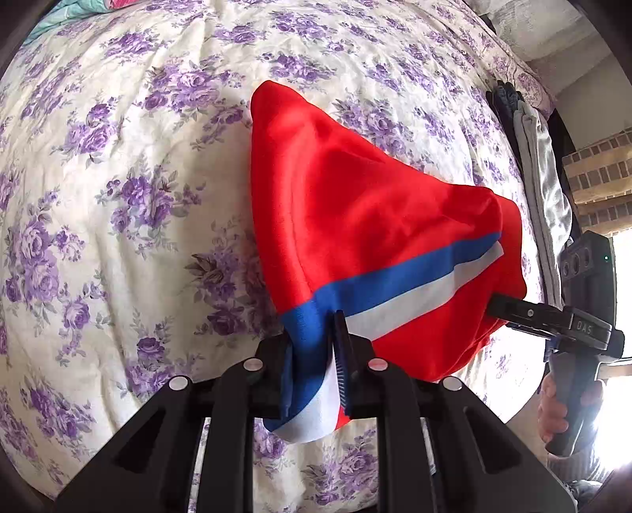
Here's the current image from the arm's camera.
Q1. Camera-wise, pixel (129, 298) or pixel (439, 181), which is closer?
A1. Pixel (129, 298)

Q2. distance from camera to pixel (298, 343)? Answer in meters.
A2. 0.097 m

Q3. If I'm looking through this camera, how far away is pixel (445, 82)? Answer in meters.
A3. 0.264 m

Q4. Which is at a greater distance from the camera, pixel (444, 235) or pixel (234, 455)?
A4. Pixel (444, 235)

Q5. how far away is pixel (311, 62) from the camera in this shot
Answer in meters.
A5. 0.171 m

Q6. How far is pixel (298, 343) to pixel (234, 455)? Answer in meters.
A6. 0.059 m

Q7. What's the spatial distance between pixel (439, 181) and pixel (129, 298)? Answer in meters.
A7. 0.225 m

